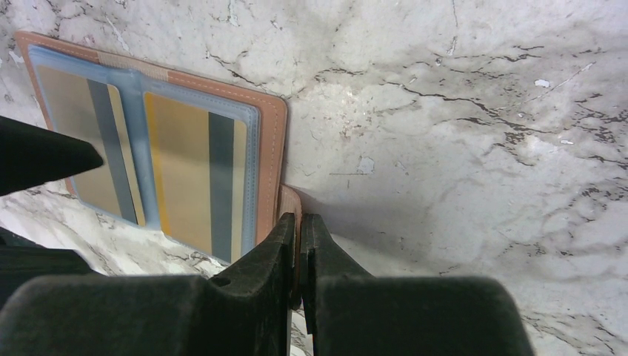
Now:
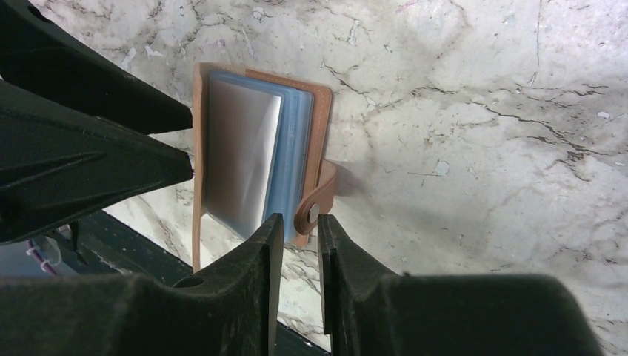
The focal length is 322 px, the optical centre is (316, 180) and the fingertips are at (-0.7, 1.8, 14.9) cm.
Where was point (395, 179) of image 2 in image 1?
[318, 182]
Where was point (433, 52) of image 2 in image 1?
[330, 23]
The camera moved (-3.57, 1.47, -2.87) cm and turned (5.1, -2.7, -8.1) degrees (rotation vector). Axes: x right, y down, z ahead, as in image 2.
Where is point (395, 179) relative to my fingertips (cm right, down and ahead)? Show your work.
Same point in image 1: (318, 182)
Lens distortion: small
With the camera's turn undone = (318, 182) rotated by (-5.1, 2.7, 8.1) degrees = (331, 212)
Shift in x = 331 - 395 = -64 px
Pixels from centre = 331 - 316 = 15 px
Depth = (focal length × move right - pixels from centre × move ahead) / shift = (322 × (-3.57) - 15 × (-2.87)) / (-64) = (-1149.54 - (-43.05)) / (-64) = -1106.49 / (-64) = 17.3 cm
Right of the camera = (x - centre x) × depth / focal length = (395 - 316) × 17.3 / 322 = 4.2 cm
Down from the camera = (y - centre y) × depth / focal length = (179 - 180) × 17.3 / 322 = -0.1 cm
From the fingertips = (right, down, depth) - fingertips = (4.2, -0.1, 17.3) - (-0.7, 1.8, 14.9) = (4.9, -1.9, 2.4) cm
Is that point where the fingertips would close? no
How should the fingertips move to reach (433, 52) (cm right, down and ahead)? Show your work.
Same point in image 1: (330, 23)
Lens distortion: small
With the camera's turn undone = (330, 23) rotated by (-5.1, 2.7, 8.1) degrees = (364, 61)
Shift in x = 364 - 433 = -69 px
Pixels from centre = 364 - 316 = 48 px
Depth = (focal length × move right - pixels from centre × move ahead) / shift = (322 × (-3.57) - 48 × (-2.87)) / (-69) = (-1149.54 - (-137.76)) / (-69) = -1011.78 / (-69) = 14.7 cm
Right of the camera = (x - centre x) × depth / focal length = (433 - 316) × 14.7 / 322 = 5.3 cm
Down from the camera = (y - centre y) × depth / focal length = (52 - 180) × 14.7 / 322 = -5.8 cm
From the fingertips = (right, down, depth) - fingertips = (5.3, -5.8, 14.7) - (-0.7, 1.8, 14.9) = (6.0, -7.6, -0.2) cm
Is that point where the fingertips would close? no
